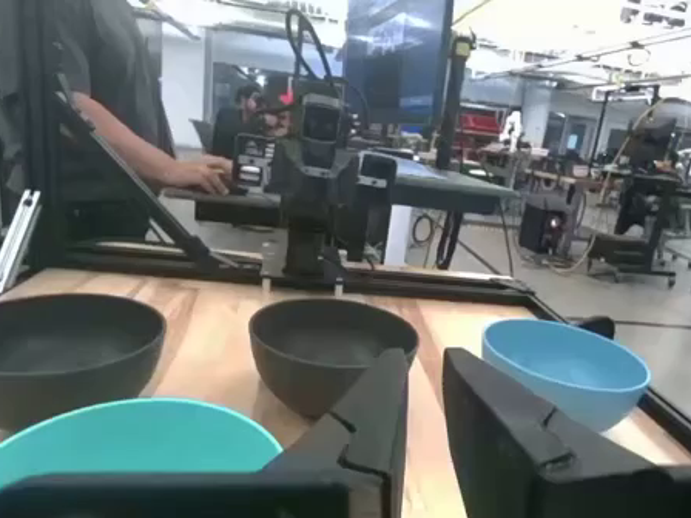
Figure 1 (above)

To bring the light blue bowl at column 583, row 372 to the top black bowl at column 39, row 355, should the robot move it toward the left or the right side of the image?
Left
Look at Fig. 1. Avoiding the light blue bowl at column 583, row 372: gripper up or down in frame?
Up
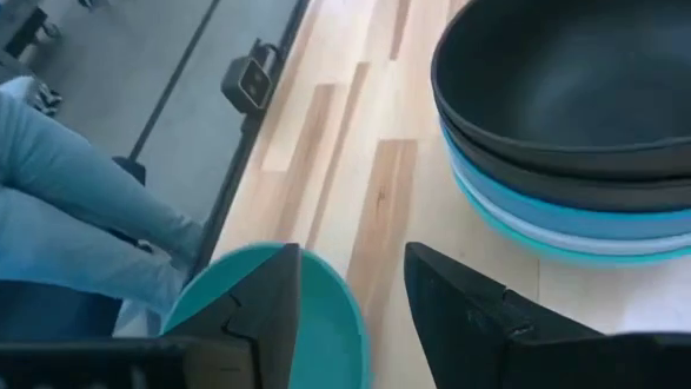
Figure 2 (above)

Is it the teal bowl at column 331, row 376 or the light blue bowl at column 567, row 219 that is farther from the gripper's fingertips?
The teal bowl
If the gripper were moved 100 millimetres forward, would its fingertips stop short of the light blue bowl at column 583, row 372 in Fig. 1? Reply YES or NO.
YES
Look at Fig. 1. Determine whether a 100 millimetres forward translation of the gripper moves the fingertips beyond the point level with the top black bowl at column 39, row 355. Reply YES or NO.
NO
